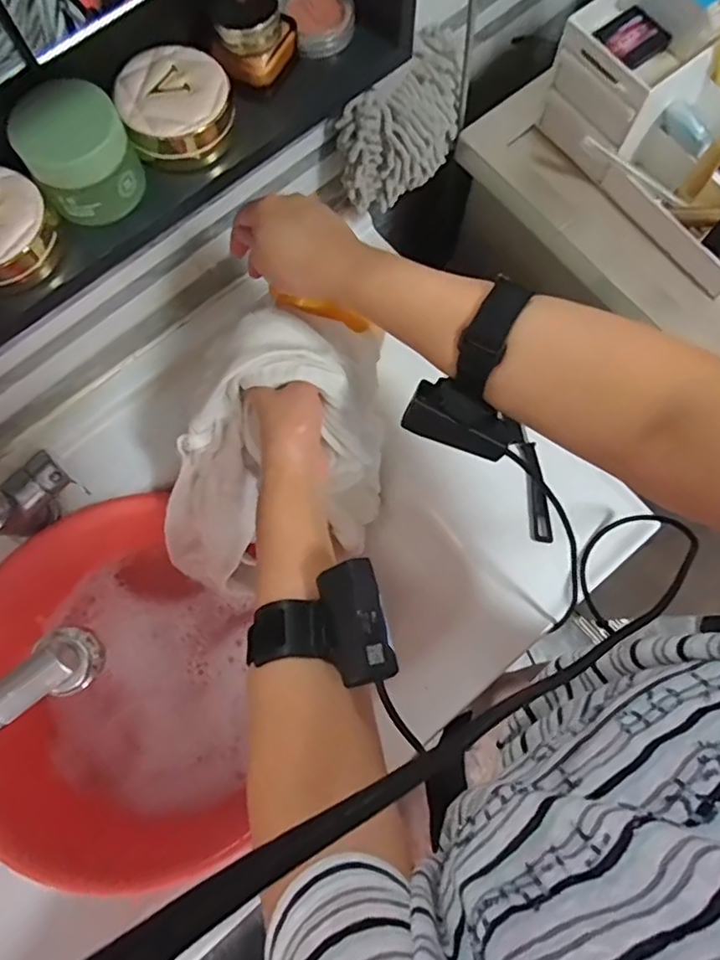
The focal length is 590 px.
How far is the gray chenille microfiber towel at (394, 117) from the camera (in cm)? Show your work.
Endpoints: (460, 65), (342, 186)
Actual span ≈ 16.5 cm
Span in the image = sqrt((460 - 342)^2 + (186 - 65)^2) = 169 px
Depth = focal length * actual span / span in the image = 590 * 16.5 / 169 = 57.6 cm
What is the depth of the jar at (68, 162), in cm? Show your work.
Endpoints: (37, 86), (125, 217)
Actual span ≈ 9.7 cm
Span in the image = sqrt((125 - 37)^2 + (217 - 86)^2) = 158 px
Depth = focal length * actual span / span in the image = 590 * 9.7 / 158 = 36.2 cm
